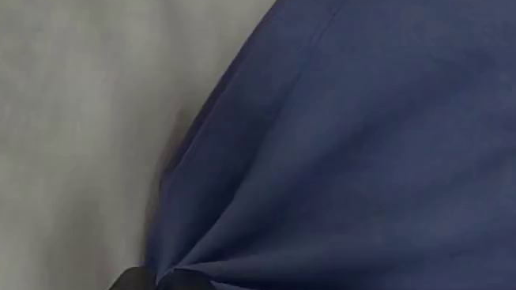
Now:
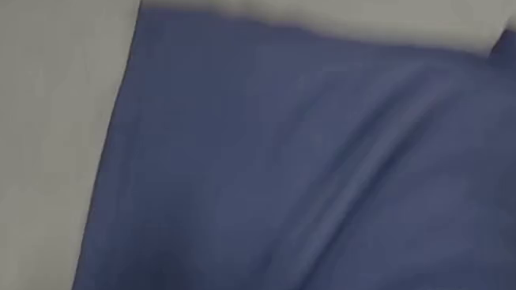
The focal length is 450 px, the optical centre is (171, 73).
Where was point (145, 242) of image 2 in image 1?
[408, 13]
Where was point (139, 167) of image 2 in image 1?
out of view
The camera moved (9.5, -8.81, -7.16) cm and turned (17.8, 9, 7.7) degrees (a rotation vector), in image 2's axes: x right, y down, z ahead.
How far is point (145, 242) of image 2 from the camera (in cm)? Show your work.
Match in image 1: (408, 13)
Lens distortion: too large to triangulate
Estimated depth ≈ 27.8 cm
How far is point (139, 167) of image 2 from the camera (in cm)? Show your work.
Match in image 1: out of view, so can't triangulate
Estimated depth ≈ 32.4 cm
